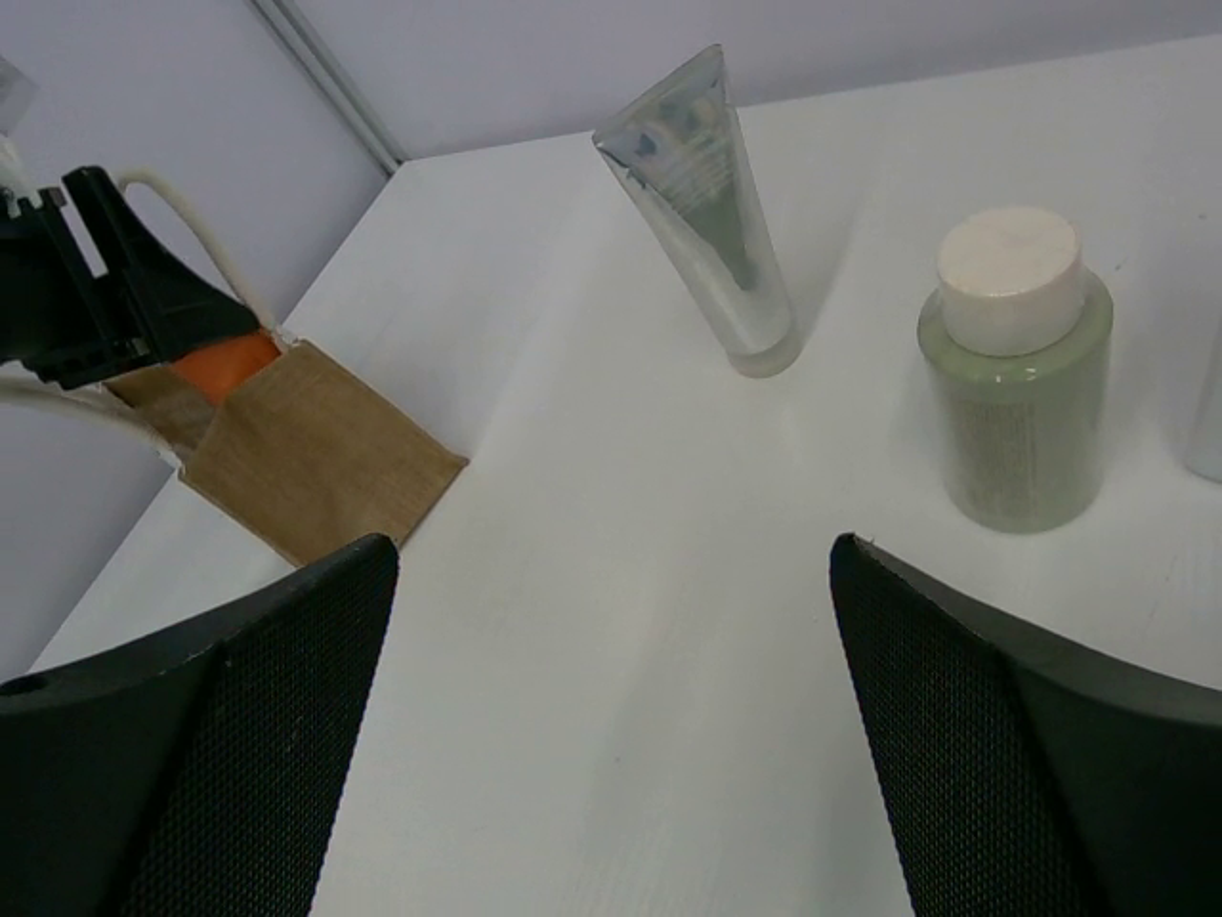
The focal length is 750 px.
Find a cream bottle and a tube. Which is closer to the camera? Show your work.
Cream bottle: pixel (1016, 319), depth ≈ 25.9 cm
Tube: pixel (673, 148), depth ≈ 36.5 cm
Depths: 25.9 < 36.5
Closer to the camera: cream bottle
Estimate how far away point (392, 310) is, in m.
0.74
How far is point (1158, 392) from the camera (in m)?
0.36
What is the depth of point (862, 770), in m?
0.33
